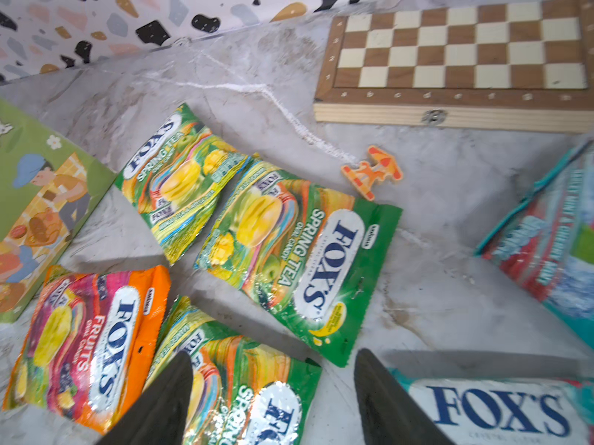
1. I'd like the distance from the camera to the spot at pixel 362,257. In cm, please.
22.5 cm from the camera.
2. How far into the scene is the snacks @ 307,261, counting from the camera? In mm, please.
219 mm, roughly.
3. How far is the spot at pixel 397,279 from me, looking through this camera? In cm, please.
Looks like 22.7 cm.
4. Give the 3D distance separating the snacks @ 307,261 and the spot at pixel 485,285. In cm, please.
It's about 14.2 cm.
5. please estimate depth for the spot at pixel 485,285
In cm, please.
21.7 cm from the camera.
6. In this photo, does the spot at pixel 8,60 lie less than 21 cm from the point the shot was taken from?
No
